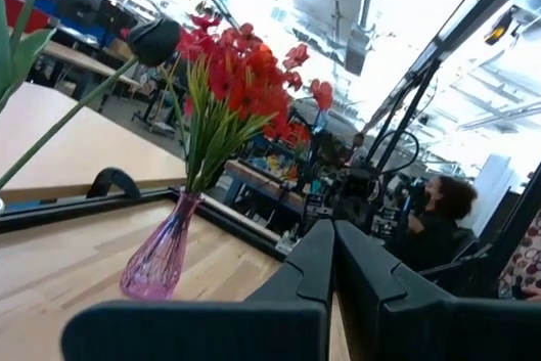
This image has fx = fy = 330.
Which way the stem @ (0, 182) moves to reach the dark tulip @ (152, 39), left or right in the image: right.
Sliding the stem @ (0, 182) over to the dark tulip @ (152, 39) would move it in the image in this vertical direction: up.
